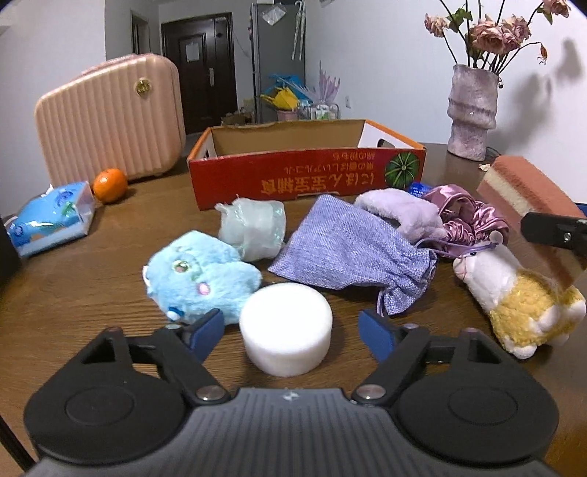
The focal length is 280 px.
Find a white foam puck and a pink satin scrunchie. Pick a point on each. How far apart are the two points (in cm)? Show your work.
White foam puck: pixel (286, 320), depth ≈ 16.1 cm
Pink satin scrunchie: pixel (469, 226), depth ≈ 24.7 cm
Gap in the image plane ≈ 20.2 cm
Depth gap = 24.7 - 16.1 = 8.6 cm
Distance = √(gap in the image plane² + depth gap²) = √(20.2² + 8.6²) = 22.0 cm
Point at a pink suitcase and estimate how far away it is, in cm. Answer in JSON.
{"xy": [119, 115], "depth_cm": 36.9}
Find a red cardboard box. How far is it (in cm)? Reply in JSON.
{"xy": [276, 161], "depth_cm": 32.0}
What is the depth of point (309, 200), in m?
0.356
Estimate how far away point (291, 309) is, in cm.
16.7
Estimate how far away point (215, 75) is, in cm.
376.4
